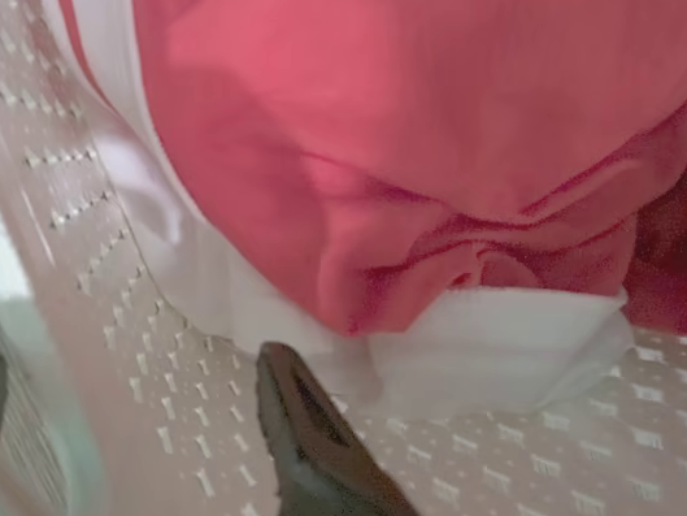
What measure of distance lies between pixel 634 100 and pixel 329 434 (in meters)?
0.156

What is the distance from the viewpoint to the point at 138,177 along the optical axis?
0.200 meters

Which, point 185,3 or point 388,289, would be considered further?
point 388,289

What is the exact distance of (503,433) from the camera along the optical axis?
230 mm

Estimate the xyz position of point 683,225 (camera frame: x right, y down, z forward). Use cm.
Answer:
(11.4, -1.1, 26.1)

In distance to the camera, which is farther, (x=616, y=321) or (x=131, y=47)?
(x=616, y=321)

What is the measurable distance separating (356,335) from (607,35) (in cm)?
11.1

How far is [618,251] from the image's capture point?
250mm

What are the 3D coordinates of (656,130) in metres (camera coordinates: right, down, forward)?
(0.097, -0.040, 0.241)

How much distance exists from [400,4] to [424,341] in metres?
0.106

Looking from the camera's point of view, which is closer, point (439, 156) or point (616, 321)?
point (439, 156)

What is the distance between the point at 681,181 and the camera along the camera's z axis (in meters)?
0.260

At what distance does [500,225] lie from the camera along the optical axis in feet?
0.758

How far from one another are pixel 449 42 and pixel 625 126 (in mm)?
64

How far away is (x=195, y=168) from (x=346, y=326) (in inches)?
2.83

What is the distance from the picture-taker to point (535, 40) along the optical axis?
0.671ft

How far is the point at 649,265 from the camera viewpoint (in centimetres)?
26.2

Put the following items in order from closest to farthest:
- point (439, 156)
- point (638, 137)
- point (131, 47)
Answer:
point (131, 47), point (439, 156), point (638, 137)

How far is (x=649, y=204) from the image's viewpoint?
0.262 metres

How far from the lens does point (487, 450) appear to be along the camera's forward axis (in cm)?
22.1

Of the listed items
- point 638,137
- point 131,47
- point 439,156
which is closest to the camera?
point 131,47

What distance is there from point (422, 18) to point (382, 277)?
81 millimetres

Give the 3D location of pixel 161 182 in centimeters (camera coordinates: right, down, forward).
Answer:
(-5.8, -2.5, 20.3)
